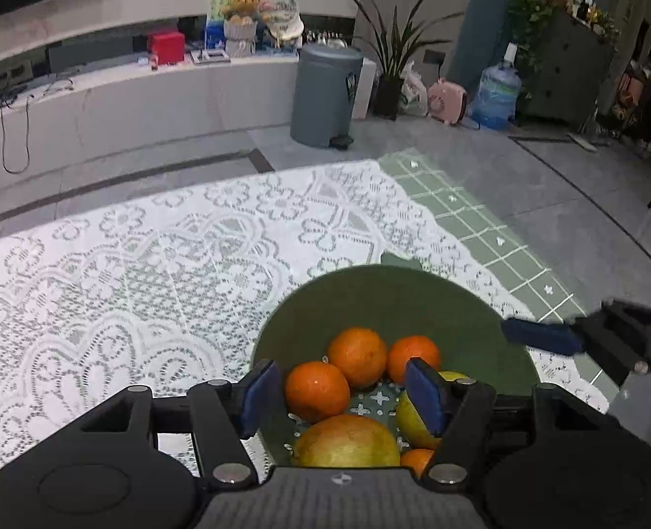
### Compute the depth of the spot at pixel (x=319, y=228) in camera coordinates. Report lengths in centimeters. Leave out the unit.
42.6

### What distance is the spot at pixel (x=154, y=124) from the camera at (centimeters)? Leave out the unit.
127.0

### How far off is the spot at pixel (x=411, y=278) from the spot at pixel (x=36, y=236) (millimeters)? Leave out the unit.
439

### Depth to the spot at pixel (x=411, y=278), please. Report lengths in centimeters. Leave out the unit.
27.8

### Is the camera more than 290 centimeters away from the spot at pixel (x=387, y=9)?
No

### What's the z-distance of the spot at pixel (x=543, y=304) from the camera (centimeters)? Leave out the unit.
38.7

